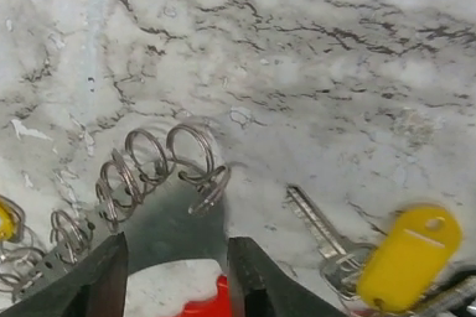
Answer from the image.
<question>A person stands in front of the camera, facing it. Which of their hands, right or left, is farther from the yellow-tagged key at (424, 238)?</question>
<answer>Right.</answer>
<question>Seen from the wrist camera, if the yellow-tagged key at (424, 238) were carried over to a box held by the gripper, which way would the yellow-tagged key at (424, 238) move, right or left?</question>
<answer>Left.</answer>
